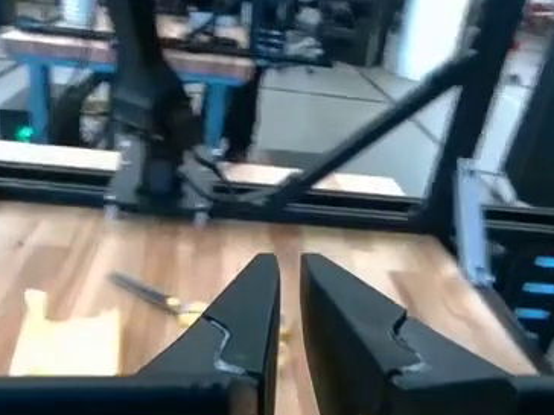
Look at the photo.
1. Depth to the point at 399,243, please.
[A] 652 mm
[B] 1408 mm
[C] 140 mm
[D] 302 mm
[A] 652 mm
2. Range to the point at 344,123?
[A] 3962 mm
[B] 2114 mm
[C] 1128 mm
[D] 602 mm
[A] 3962 mm
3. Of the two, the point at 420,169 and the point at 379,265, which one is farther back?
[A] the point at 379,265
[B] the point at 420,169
[B] the point at 420,169
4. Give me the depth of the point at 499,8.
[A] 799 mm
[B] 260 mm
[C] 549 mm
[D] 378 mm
[C] 549 mm
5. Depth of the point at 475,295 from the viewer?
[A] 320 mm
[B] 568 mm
[B] 568 mm
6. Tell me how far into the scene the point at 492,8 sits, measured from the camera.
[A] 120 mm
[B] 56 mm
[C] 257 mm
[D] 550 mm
[D] 550 mm
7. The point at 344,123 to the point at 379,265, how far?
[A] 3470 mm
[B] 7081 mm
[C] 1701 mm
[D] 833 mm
[A] 3470 mm
